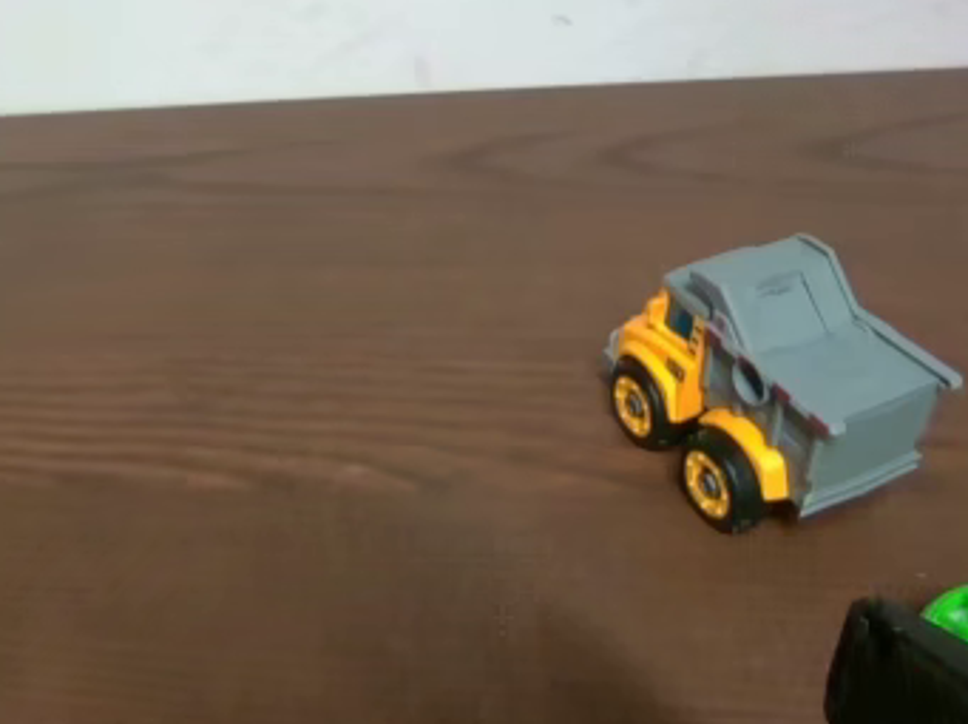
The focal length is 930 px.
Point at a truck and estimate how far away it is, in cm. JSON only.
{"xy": [770, 381], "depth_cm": 26.6}
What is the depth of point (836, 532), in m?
0.294
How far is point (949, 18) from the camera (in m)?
0.540
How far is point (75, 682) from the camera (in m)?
0.277
